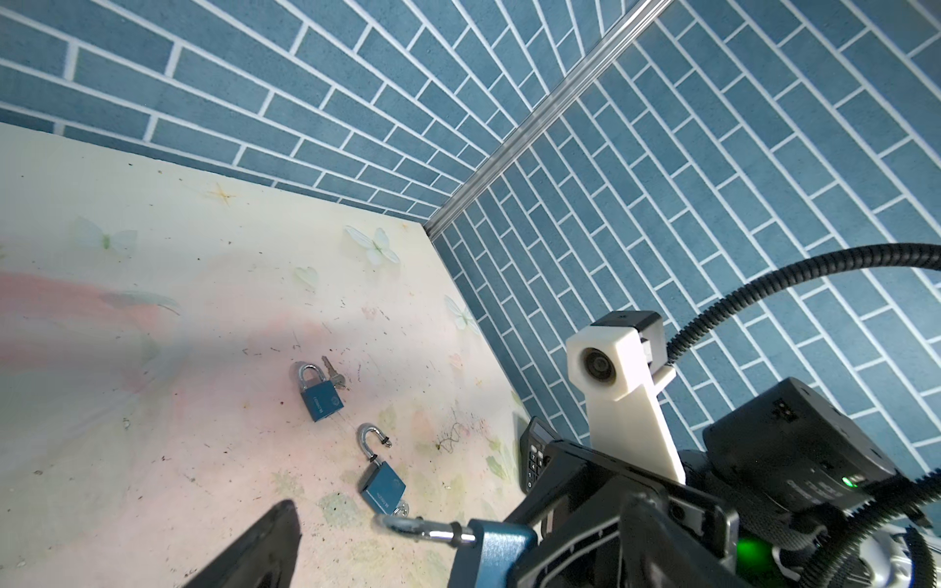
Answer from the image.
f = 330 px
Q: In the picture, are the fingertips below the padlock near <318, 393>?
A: yes
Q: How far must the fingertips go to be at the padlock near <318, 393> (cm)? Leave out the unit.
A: 32.0
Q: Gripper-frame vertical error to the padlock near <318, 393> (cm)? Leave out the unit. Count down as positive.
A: 14.6
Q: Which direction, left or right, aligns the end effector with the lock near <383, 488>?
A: left
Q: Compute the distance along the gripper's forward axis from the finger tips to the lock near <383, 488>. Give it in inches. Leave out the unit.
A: 7.5
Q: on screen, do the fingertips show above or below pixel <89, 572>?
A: above
